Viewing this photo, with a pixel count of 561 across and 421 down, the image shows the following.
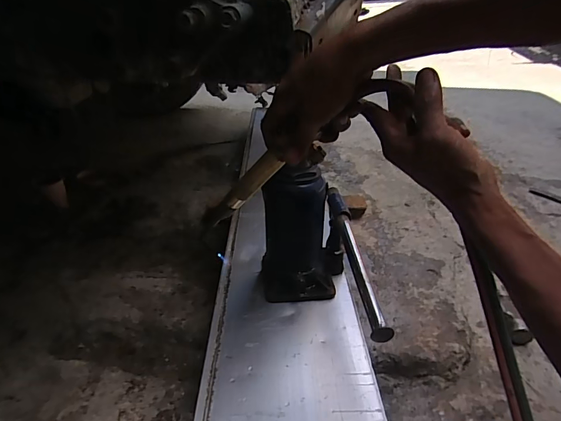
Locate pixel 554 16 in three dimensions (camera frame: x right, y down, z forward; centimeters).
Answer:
(22.1, -15.7, 29.8)

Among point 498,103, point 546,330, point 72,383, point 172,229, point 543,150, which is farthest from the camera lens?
point 498,103

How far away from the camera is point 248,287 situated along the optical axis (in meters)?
0.613

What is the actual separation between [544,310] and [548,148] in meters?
1.401

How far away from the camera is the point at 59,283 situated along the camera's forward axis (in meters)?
0.788

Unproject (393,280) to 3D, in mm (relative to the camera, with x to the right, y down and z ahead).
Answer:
(228, 141, 746)

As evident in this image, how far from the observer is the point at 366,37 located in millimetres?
319

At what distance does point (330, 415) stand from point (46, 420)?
1.471 ft

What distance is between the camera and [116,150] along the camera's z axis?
1.492 metres

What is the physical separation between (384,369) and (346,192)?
55.3 centimetres

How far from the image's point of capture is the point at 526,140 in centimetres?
146.1

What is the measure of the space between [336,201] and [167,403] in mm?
415

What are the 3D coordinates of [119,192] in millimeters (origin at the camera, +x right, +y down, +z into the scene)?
(-485, -54, 1109)

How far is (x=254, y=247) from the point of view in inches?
27.58

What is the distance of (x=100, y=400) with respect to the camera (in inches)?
23.20

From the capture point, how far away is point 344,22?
488mm

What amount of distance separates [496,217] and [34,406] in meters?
0.704

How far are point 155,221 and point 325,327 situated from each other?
0.613 m

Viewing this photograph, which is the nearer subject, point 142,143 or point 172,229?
point 172,229

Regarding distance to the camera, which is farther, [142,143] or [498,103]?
[498,103]

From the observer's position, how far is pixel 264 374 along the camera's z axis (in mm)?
469

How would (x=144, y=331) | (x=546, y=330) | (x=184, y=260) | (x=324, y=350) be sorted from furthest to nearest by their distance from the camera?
(x=184, y=260) → (x=144, y=331) → (x=324, y=350) → (x=546, y=330)
